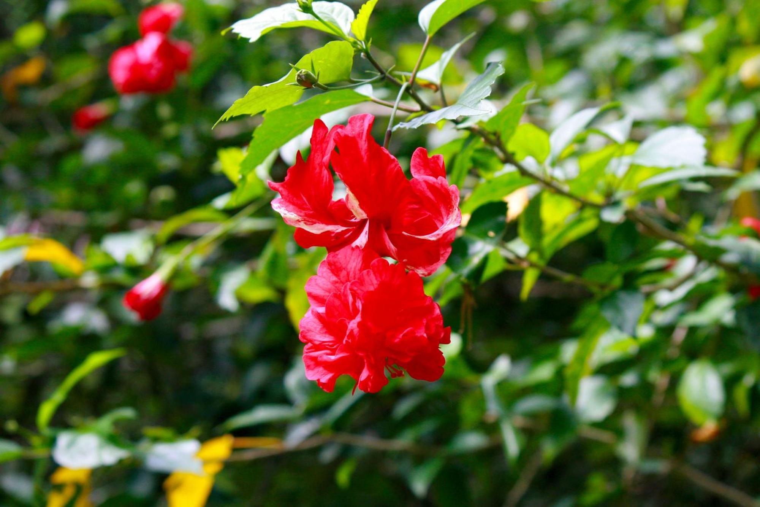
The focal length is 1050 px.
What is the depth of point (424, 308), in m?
0.49
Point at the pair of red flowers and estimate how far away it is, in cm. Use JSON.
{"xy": [354, 265], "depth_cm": 50.1}
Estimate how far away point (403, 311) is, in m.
0.49
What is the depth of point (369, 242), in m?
0.51
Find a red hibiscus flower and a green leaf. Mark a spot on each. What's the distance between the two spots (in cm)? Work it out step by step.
Red hibiscus flower: at (369, 198), depth ≈ 50.6 cm
Green leaf: at (283, 88), depth ≈ 52.4 cm
Offset in the image plane ≈ 7.1 cm
Depth offset = 52.4 − 50.6 = 1.8 cm
Distance = √(offset in the image plane² + depth offset²) = √(7.1² + 1.8²) = 7.3 cm
